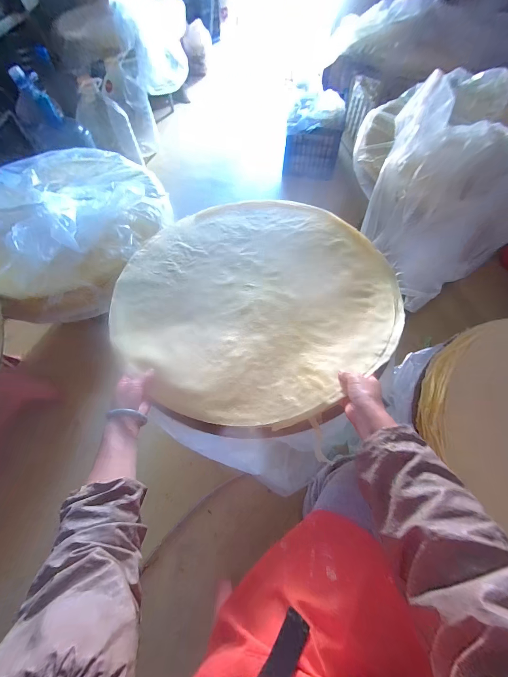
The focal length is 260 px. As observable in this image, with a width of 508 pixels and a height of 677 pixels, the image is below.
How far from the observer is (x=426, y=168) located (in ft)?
2.27

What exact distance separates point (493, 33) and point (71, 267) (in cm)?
210.3

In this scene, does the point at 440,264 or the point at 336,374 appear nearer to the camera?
the point at 336,374

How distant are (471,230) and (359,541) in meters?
0.79

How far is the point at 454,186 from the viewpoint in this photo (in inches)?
25.86

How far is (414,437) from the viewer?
333 millimetres

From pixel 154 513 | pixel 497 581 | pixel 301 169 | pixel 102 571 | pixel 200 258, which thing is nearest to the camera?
pixel 497 581

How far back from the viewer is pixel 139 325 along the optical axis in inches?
23.34

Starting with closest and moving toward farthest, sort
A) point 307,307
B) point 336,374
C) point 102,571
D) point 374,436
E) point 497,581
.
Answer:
point 497,581 < point 102,571 < point 374,436 < point 336,374 < point 307,307

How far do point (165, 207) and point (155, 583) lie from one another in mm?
1221

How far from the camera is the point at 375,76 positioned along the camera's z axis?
64.17 inches

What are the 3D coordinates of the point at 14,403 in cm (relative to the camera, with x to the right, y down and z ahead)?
(-85.0, 23.1, 91.5)

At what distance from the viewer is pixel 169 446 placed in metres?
0.90

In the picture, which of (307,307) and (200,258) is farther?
(200,258)

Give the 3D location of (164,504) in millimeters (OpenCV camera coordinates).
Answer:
(-301, 558, 865)

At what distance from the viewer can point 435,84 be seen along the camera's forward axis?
2.178 feet

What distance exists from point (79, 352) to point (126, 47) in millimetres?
1800

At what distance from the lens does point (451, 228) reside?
694 mm

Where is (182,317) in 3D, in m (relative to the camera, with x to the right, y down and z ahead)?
(-0.167, -0.049, 0.603)

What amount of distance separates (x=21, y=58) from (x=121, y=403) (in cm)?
237.2

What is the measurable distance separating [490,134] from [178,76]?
2.12 metres

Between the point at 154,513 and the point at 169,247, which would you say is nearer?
the point at 169,247

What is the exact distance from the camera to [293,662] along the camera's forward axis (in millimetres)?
311
